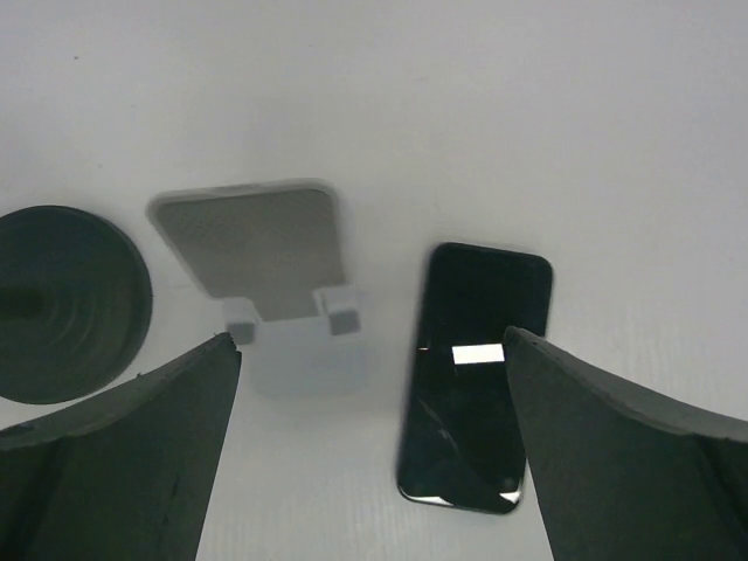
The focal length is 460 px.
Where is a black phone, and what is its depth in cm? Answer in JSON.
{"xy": [463, 458], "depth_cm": 25.3}
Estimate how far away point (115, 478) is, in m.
0.078
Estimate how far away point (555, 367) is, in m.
0.108
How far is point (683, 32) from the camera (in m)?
0.275
